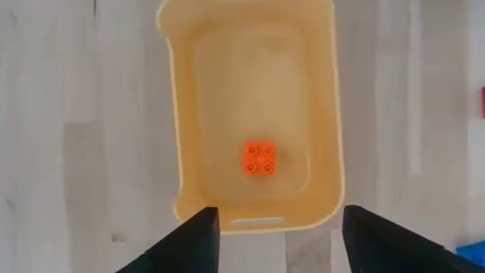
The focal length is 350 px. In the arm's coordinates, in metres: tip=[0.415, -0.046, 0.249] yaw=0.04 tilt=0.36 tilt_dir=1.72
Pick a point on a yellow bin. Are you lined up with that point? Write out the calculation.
Yellow bin: pixel (316, 82)
Going straight down, the gripper lands at: (268, 182)
Gap right in the picture ~ 0.045 m
Gap up in the picture ~ 0.097 m
Picture right, in the arm's axes = (cos(yaw), sin(yaw)) = (cos(0.04), sin(0.04)) = (0.999, 0.040)
Picture up, in the arm's axes = (-sin(yaw), cos(yaw)) = (-0.040, 0.999)
Move = gap right * picture right + gap up * picture up = 0.045 * (0.999, 0.040) + 0.097 * (-0.040, 0.999) = (0.041, 0.099) m
Target = tip + move = (0.415, -0.046) + (0.041, 0.099) = (0.456, 0.053) m
Distance to move = sqrt(0.041**2 + 0.099**2) = 0.107 m
Lined up (within 0.02 m)? 0.107 >= 0.02, so no
